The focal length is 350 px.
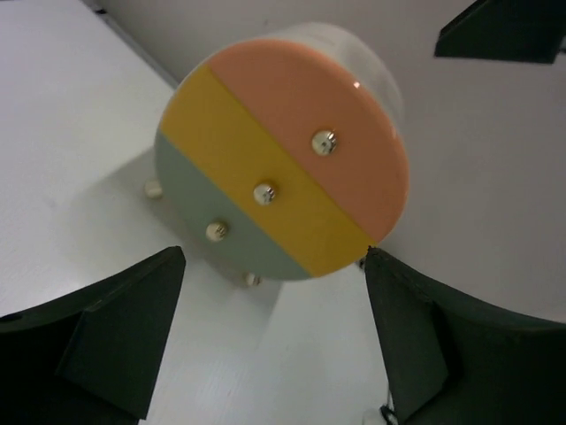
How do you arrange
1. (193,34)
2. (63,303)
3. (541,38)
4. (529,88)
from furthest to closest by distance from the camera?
(193,34), (529,88), (541,38), (63,303)

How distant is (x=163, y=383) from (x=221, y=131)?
0.224 m

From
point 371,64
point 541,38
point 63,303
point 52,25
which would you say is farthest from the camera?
point 52,25

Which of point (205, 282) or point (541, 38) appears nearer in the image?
point (541, 38)

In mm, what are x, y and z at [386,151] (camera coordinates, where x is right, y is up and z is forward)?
(77, 47, 266)

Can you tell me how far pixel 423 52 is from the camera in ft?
1.589

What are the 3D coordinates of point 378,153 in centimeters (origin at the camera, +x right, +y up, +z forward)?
(7.2, 4.6, 26.8)

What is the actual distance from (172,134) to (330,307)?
0.336m

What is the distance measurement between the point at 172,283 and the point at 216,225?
8.37 inches

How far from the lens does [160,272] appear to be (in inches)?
4.94

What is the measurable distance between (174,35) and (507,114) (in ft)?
1.732

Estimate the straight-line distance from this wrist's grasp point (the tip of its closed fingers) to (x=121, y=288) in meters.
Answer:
0.065

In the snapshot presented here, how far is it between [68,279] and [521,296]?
29.71 inches

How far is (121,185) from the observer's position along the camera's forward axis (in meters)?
0.374

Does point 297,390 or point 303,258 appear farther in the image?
point 297,390

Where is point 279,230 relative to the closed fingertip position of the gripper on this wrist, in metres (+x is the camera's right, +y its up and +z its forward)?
(0.001, 0.002, 0.183)

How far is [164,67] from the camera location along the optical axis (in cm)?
59.7

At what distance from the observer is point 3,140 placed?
1.026 feet

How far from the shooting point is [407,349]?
3.91 inches

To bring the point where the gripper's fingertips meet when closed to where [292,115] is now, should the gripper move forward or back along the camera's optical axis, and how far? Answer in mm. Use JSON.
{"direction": "forward", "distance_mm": 118}

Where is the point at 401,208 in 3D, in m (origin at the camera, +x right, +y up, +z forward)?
(0.097, 0.004, 0.292)

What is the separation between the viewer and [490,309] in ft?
0.263

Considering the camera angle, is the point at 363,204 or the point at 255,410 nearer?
the point at 363,204

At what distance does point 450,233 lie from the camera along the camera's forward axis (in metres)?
0.639

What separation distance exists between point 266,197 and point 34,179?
0.214m

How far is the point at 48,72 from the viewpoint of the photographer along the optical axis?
1.253ft

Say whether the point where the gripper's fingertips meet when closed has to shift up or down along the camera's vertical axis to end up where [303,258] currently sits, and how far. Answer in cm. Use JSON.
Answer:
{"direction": "down", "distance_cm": 2.6}
